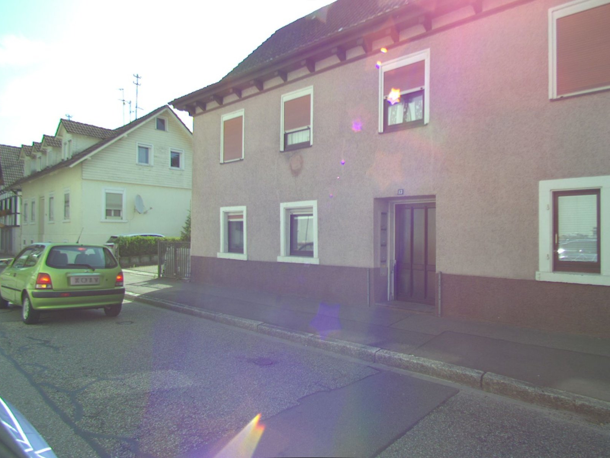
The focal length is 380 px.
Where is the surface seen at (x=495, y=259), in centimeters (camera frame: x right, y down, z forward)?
(316, 50, 626)

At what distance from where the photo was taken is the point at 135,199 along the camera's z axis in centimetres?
2135

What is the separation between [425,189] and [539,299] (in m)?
2.56

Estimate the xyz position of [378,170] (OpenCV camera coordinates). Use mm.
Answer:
(1500, -1172, 7724)

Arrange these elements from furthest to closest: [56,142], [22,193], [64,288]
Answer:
[22,193], [56,142], [64,288]

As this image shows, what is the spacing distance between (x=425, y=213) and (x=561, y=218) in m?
3.58

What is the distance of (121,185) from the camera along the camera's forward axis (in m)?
21.0

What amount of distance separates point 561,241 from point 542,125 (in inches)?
69.2

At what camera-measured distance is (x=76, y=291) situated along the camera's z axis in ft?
22.1

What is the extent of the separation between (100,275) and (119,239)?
1200 centimetres

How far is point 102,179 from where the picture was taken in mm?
20221

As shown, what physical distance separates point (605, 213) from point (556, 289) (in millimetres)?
1269

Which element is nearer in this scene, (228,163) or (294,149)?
(294,149)

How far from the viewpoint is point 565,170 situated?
18.3 feet

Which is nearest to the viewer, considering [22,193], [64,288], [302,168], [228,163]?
[64,288]

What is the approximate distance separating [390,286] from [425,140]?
298 cm

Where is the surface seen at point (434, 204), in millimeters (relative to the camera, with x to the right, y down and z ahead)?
(2604, -477, 7607)

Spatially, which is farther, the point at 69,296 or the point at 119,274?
the point at 119,274

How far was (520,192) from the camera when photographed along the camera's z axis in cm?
598

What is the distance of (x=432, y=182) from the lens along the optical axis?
22.8ft

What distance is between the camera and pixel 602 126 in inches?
209

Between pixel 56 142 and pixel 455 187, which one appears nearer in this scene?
pixel 455 187

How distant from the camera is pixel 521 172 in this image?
236 inches
